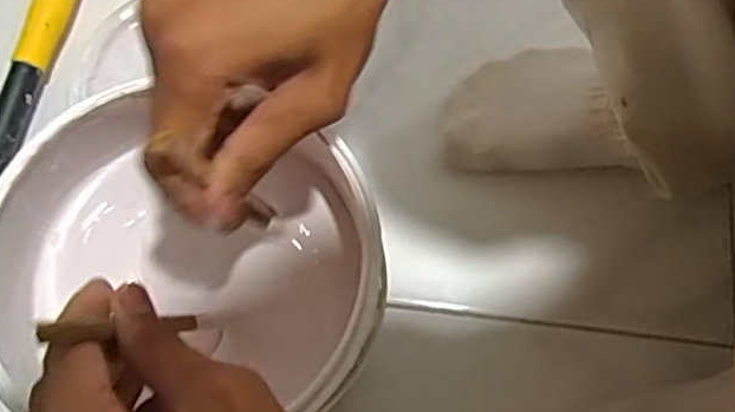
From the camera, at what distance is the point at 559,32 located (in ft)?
1.937

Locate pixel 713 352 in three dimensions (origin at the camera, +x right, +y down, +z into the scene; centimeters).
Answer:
(23.5, 10.0, 49.4)

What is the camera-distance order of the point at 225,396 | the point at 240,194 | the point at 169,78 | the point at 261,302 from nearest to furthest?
1. the point at 225,396
2. the point at 169,78
3. the point at 240,194
4. the point at 261,302

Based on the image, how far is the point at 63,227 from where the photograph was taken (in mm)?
381

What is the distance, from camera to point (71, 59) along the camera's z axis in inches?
21.53

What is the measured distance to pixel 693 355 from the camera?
49.3 cm

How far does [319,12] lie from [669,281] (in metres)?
0.371

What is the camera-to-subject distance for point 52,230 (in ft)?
1.246

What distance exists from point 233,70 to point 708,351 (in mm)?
398

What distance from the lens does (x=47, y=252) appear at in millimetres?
378

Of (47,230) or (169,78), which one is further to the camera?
(47,230)

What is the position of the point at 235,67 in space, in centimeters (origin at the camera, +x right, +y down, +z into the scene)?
(-4.5, -4.8, 25.0)

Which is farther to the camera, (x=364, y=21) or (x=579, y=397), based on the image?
(x=579, y=397)

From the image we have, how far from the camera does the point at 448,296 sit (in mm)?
514

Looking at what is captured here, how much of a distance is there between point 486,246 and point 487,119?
0.092 metres

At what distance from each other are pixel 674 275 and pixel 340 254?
27.4 centimetres

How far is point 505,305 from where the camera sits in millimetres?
512

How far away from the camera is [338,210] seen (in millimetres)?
382

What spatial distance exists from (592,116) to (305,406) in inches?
12.07

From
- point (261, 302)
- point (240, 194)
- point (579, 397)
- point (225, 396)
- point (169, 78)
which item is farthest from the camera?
point (579, 397)

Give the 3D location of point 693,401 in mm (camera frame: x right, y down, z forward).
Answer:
(209, 126, 466)

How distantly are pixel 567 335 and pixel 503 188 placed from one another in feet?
0.386
